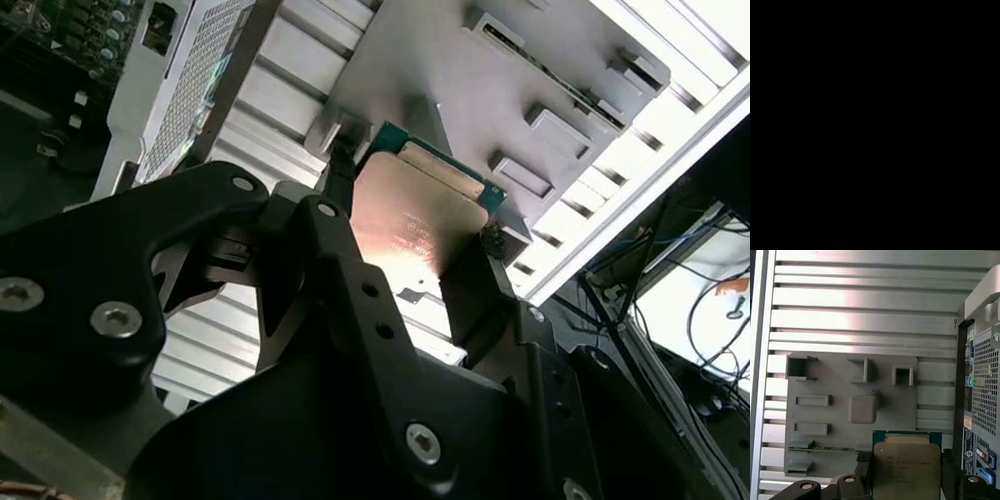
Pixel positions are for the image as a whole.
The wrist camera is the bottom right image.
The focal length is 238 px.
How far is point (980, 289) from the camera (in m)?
0.280
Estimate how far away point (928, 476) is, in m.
0.148
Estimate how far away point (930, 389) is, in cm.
40.0
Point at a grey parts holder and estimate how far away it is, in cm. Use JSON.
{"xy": [851, 419], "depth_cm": 25.5}
